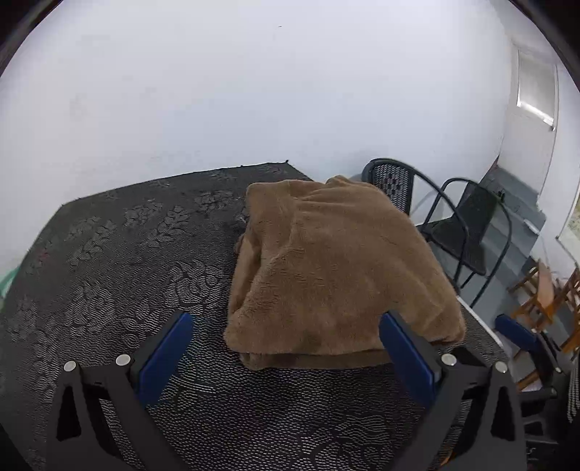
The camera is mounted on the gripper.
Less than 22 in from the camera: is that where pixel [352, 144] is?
No.
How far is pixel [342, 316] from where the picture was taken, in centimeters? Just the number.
15.9
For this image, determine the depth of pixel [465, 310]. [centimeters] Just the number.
23.5
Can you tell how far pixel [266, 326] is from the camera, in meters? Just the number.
0.150
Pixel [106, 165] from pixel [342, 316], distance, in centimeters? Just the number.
66.0
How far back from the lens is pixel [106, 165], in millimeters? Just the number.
432
